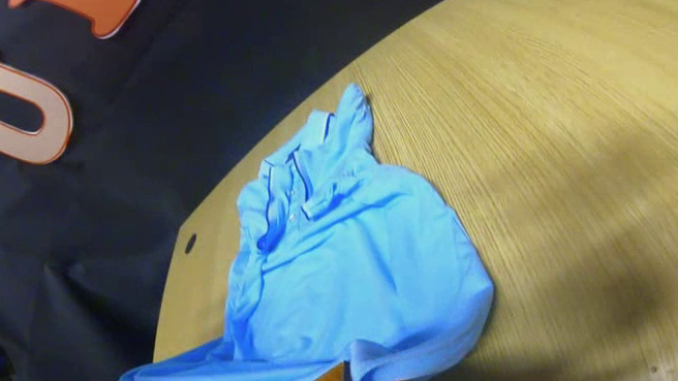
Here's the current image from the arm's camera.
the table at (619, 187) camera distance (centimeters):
14.9
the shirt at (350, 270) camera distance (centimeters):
27.1
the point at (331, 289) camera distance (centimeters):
27.5
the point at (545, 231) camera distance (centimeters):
17.4
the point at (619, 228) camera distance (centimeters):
13.8
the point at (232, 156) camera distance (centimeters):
69.4
